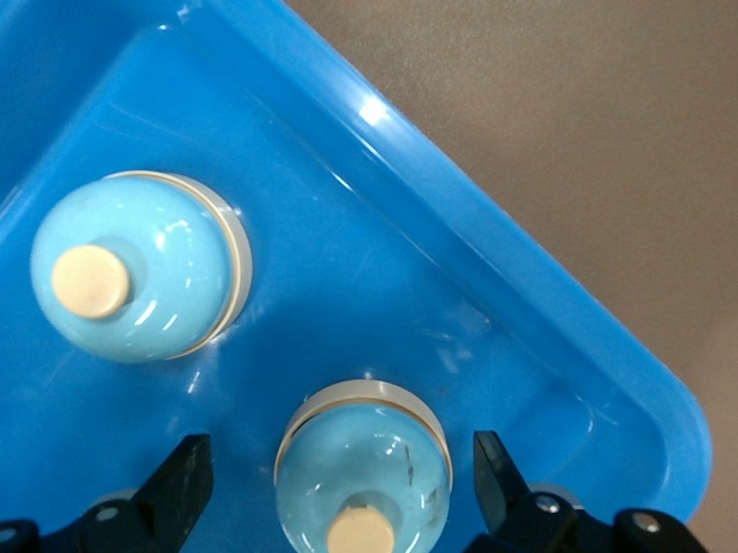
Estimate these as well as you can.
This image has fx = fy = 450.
Operator: how much do we shift the wrist sideways to center the fingers on the tray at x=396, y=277
Robot: 0.020 metres right
Operator: up or down in the cam view to aim at the tray
Robot: Up
Operator: What advance is still needed to bring the fingertips level with the tray?
Robot: Around 0.006 metres
